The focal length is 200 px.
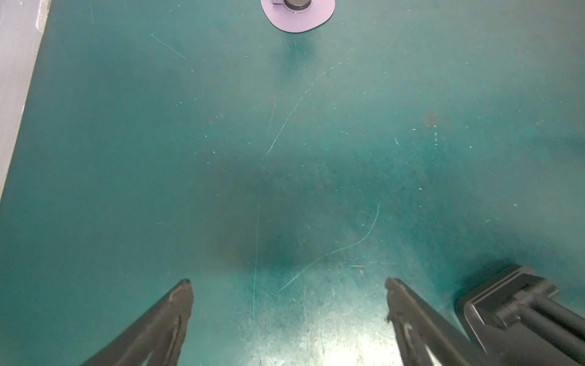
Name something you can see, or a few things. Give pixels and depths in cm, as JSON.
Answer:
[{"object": "mat", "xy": [285, 127], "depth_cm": 20.3}]

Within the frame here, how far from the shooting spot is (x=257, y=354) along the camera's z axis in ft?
0.52

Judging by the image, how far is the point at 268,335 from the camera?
6.31 inches

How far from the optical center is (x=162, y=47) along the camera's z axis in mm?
227

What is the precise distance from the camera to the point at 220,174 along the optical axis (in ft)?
0.63

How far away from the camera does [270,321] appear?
0.16m

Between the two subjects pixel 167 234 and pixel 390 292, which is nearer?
pixel 390 292

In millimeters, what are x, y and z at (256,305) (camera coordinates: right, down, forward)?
(-27, 96, 165)

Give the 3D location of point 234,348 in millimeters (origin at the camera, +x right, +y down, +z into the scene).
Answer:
(-43, 123, 158)

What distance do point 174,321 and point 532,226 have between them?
0.28m

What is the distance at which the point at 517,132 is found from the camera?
0.20 m

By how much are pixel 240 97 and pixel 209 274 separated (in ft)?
0.52

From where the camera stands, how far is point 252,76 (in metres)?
0.22

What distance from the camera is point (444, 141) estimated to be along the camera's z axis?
0.20 m

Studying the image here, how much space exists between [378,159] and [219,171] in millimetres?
151

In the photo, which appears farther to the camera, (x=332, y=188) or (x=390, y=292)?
(x=332, y=188)

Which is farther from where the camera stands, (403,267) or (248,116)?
(248,116)

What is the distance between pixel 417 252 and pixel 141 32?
0.35 meters
